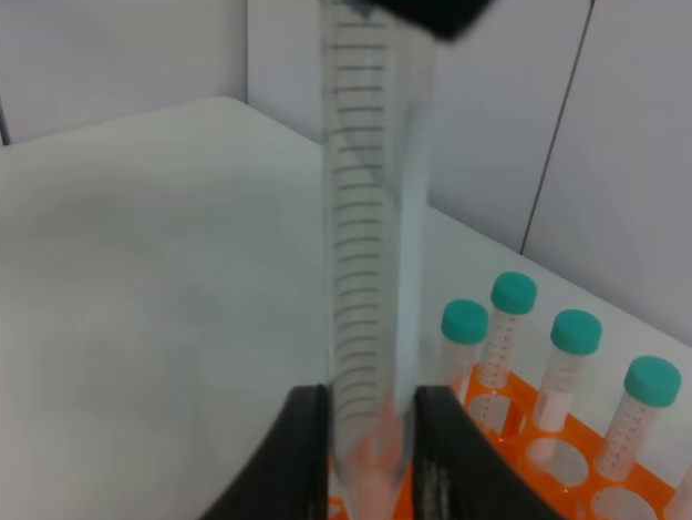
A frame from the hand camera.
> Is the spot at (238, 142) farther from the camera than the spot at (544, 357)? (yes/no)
Yes.
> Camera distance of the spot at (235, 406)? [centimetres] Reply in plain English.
Somewhere near 41.8 cm.
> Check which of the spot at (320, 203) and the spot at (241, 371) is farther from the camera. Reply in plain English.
I'd go with the spot at (320, 203).
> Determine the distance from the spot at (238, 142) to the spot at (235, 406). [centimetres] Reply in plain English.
They're about 37.2 cm apart.
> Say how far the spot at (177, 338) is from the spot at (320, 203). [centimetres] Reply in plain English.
Roughly 21.8 cm in a straight line.
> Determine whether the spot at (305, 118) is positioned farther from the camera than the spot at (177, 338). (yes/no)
Yes.
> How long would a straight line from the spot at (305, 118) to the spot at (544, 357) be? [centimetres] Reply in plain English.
I'd say 41.3 cm.
